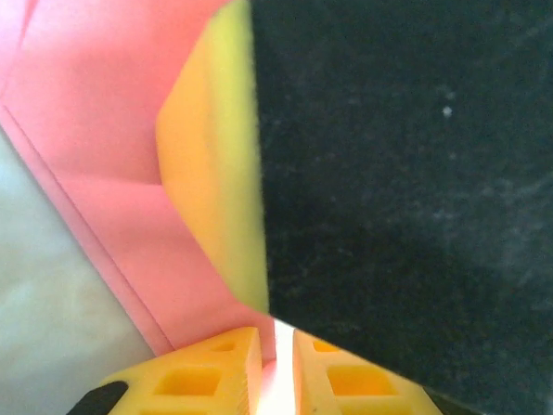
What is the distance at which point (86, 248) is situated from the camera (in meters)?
0.066

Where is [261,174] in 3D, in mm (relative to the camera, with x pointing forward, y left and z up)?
(34, 1, 3)

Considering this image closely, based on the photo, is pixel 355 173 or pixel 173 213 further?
pixel 173 213

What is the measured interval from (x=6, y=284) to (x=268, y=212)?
0.052m

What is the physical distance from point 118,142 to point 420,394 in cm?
6.8

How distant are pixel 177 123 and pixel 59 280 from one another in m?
0.037

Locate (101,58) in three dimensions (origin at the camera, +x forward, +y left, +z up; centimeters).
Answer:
(6.1, 2.9, 2.5)

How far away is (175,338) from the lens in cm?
7.8

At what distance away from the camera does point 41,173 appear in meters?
0.060

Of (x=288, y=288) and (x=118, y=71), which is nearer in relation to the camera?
(x=288, y=288)

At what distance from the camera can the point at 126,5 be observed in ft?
0.201

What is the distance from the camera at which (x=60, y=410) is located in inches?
2.64

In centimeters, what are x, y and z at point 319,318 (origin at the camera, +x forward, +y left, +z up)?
(3.5, -0.4, -1.1)

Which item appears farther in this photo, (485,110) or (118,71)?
(118,71)

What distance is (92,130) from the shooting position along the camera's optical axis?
2.46 inches

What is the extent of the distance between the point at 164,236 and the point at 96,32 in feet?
0.125

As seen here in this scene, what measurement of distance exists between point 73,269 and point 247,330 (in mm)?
41

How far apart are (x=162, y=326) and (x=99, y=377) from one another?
1.5 centimetres

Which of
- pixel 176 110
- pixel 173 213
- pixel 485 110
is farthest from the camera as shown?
pixel 173 213

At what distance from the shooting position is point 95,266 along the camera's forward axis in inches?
2.64

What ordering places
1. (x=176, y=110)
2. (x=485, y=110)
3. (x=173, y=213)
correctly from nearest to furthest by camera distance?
(x=485, y=110) → (x=176, y=110) → (x=173, y=213)

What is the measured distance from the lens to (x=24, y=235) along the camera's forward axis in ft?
0.196

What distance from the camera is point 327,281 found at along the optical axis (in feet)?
0.110
